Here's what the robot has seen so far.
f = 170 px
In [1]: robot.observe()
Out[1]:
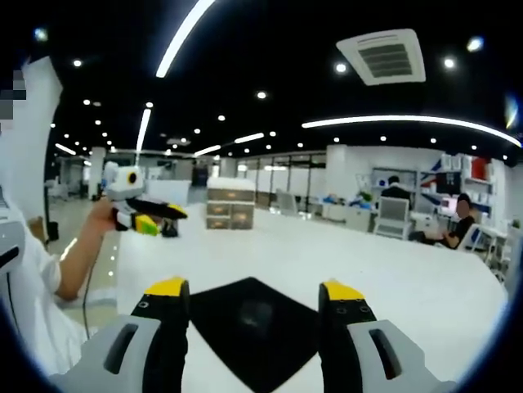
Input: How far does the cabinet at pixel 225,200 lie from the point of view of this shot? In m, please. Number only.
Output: 0.80
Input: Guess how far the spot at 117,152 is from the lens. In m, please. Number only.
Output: 5.58
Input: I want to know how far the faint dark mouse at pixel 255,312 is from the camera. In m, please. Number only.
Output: 0.25
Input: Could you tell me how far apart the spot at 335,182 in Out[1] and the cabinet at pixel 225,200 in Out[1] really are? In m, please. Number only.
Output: 4.99
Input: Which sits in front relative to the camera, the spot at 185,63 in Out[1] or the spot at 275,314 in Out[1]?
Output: spot at 275,314 in Out[1]
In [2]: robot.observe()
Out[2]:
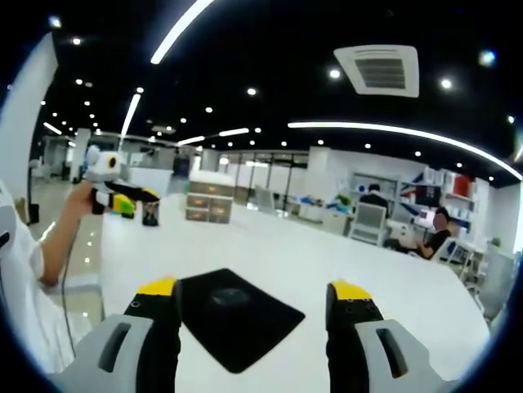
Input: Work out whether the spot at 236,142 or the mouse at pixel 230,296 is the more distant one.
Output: spot at 236,142
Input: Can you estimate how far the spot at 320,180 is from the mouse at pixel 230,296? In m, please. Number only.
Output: 5.38
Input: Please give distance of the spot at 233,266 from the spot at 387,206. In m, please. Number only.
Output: 2.26
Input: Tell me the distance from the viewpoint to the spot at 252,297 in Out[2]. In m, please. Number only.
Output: 0.34
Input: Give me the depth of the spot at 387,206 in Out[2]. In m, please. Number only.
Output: 1.83
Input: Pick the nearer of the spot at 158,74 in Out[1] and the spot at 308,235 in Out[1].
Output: spot at 308,235 in Out[1]
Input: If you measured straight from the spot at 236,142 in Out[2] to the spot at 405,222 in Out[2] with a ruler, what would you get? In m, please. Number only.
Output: 6.20
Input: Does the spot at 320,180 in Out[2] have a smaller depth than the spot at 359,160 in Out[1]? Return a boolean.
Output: False
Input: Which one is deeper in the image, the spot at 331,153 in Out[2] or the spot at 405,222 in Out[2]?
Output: spot at 331,153 in Out[2]
